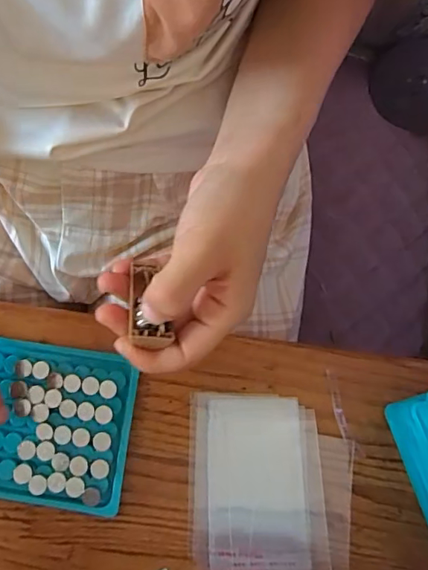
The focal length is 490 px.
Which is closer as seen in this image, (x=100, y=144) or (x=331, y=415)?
(x=100, y=144)

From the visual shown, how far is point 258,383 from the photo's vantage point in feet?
1.103

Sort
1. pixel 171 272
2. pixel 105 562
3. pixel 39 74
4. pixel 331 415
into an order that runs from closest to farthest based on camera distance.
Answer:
pixel 171 272, pixel 39 74, pixel 105 562, pixel 331 415

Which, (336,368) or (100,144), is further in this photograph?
(336,368)

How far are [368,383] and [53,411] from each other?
20.7 cm

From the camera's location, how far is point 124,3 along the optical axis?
0.664ft

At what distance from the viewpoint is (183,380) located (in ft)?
1.081

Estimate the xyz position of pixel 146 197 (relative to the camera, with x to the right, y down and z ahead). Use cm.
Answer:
(-5.0, -6.4, 34.7)

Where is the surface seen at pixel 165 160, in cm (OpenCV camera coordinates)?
(-3.3, -8.5, 32.5)

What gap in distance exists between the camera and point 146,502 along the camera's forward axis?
0.312m

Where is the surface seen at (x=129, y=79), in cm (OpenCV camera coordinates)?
(-5.1, -12.4, 28.1)

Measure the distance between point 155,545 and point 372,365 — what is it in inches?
7.08

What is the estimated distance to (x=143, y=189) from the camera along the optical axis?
0.340m

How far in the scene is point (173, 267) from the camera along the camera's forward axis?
0.220 metres

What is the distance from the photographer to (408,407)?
0.305 metres

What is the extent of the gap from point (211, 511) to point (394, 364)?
0.505 ft

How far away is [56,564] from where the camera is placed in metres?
0.297

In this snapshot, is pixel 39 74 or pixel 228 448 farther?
pixel 228 448

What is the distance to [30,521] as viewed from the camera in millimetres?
301

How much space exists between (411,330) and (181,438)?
251 mm

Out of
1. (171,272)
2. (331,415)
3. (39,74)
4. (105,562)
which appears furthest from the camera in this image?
(331,415)

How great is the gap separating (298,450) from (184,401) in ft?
0.255

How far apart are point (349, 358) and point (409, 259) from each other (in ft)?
0.584
